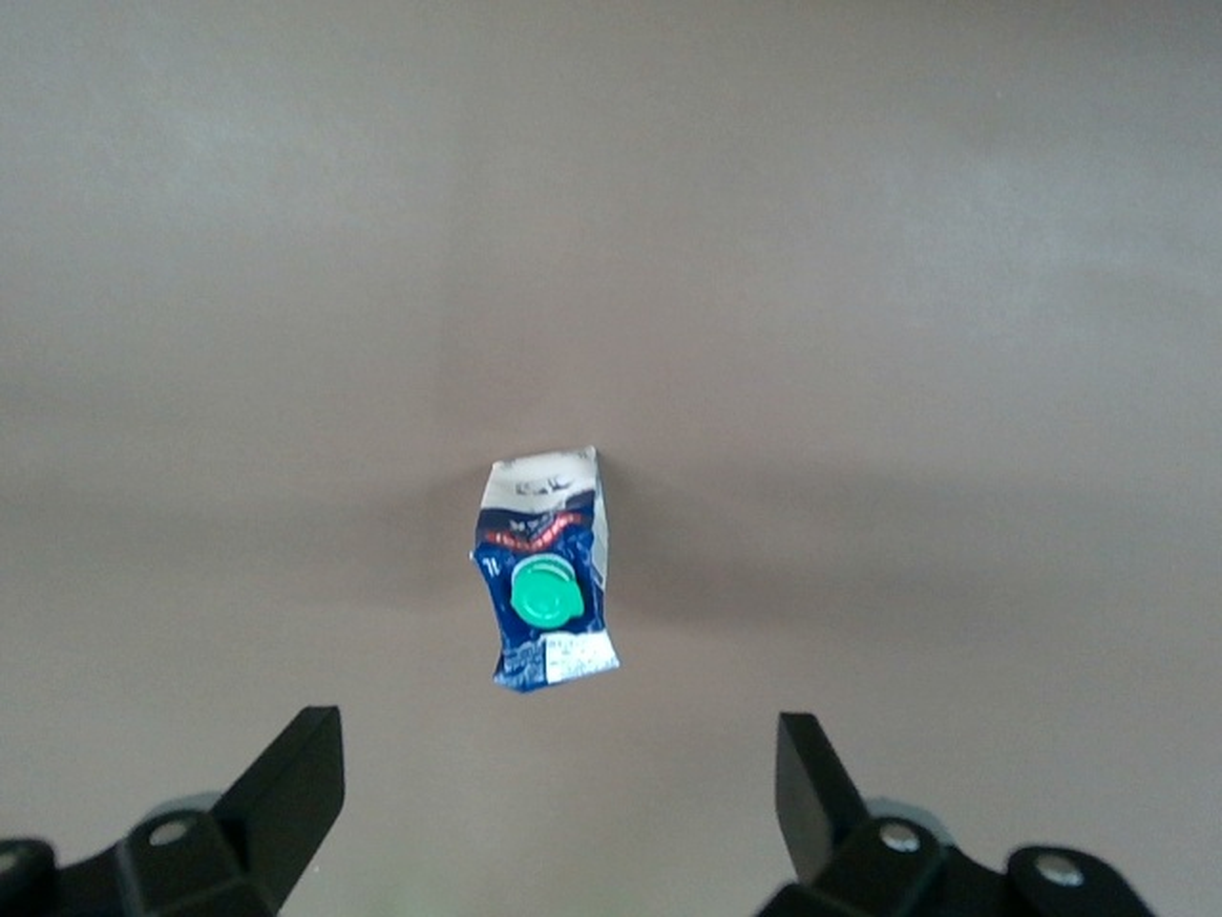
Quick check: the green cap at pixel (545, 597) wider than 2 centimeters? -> Yes
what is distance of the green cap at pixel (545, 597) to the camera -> 34.9 centimeters
